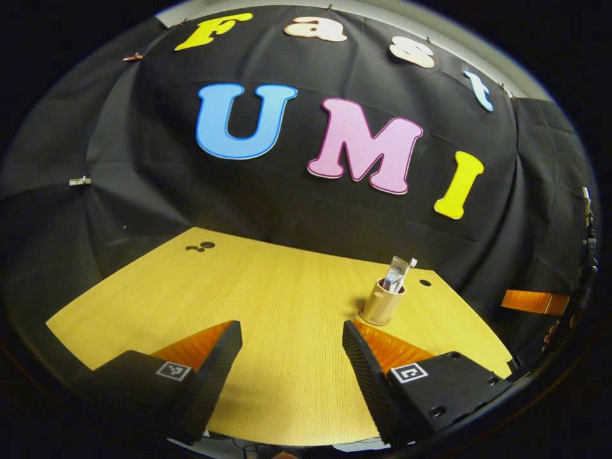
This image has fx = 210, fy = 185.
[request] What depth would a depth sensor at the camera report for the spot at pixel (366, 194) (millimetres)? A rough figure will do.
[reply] 666
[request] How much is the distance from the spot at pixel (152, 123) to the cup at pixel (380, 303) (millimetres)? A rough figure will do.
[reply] 1013
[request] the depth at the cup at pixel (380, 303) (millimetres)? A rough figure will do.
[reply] 431
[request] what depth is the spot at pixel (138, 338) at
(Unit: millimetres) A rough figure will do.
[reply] 217
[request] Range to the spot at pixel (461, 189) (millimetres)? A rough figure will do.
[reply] 624
